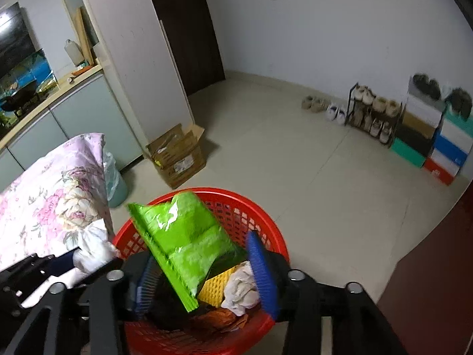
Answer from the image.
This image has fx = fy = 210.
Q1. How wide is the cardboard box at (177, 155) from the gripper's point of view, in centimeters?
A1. I'd estimate 28.6 centimeters.

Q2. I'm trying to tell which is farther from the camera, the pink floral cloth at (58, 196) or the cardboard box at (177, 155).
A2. the cardboard box

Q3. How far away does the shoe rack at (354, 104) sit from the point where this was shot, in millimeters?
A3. Close to 1103 millimeters.

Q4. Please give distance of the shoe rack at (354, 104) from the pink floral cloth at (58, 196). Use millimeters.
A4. About 1654 millimeters apart.

